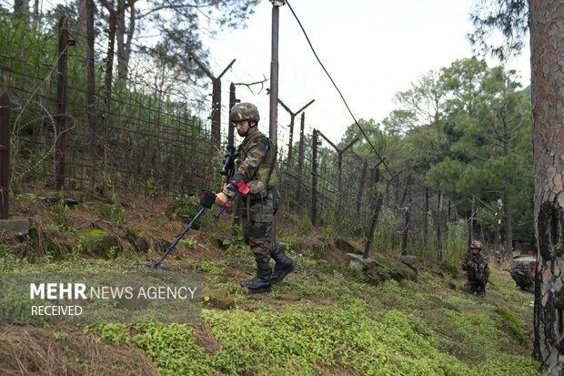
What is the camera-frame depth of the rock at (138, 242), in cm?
506.6
